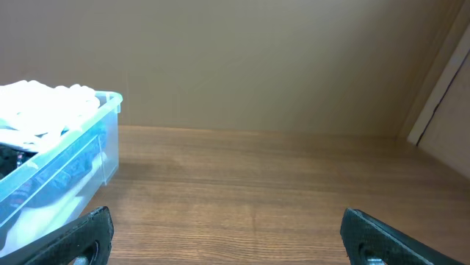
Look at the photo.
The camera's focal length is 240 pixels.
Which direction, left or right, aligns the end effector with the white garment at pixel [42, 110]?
Left, I think.
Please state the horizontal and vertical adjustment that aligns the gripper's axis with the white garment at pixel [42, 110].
You'd move 0.258 meters left and 0.036 meters down.
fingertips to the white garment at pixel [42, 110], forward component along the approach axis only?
Looks like 0.228 meters.
